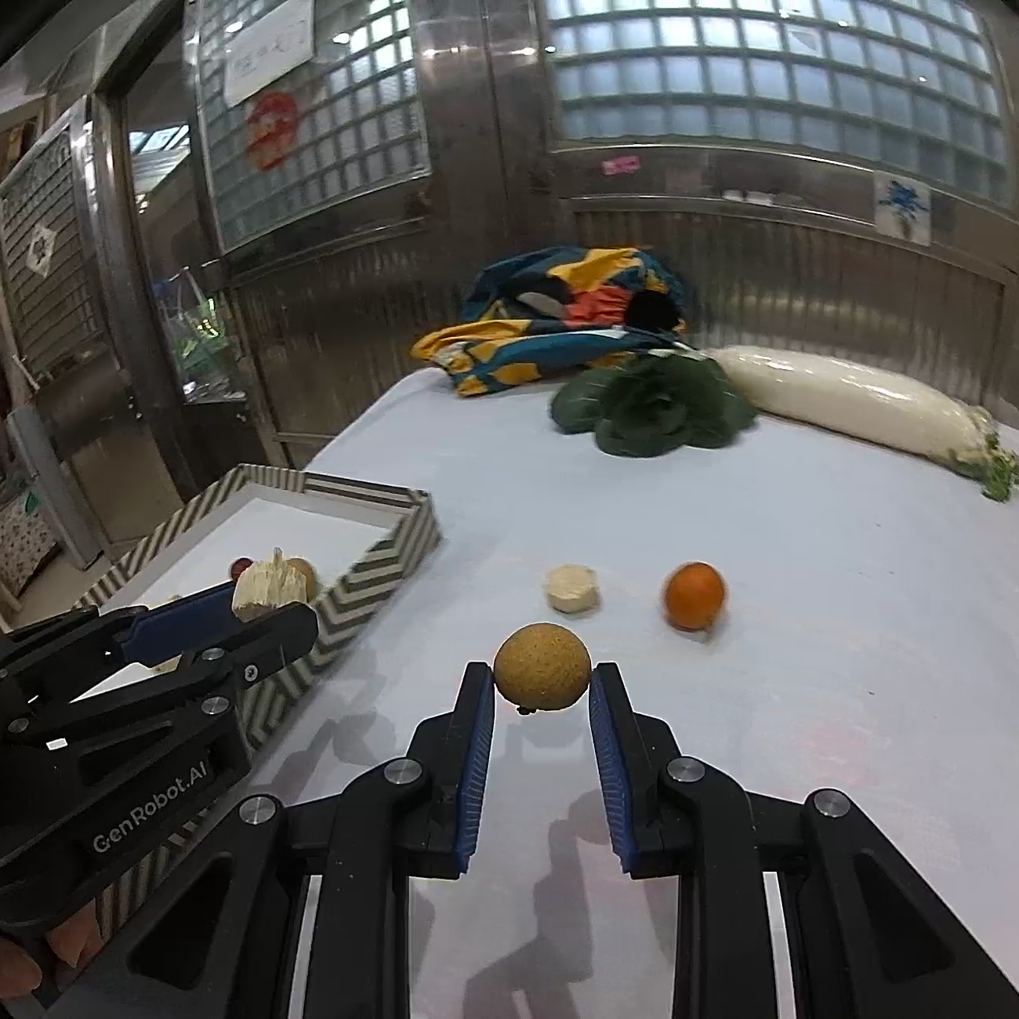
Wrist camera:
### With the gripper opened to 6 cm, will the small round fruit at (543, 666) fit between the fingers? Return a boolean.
true

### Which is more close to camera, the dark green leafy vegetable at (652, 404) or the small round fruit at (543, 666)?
the small round fruit

